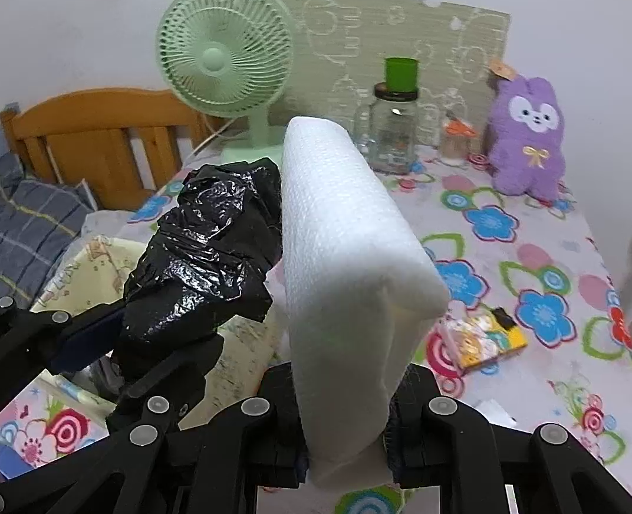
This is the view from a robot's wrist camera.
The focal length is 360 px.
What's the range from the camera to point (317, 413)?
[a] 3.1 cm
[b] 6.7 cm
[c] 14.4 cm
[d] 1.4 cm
[b] 6.7 cm
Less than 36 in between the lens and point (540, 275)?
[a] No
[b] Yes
[b] Yes
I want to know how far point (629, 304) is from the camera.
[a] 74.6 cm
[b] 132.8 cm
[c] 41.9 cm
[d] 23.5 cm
[a] 74.6 cm
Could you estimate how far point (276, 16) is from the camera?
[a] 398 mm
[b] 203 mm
[a] 398 mm
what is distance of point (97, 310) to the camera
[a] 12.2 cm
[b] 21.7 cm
[a] 12.2 cm
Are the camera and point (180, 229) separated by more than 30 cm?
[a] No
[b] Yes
[a] No
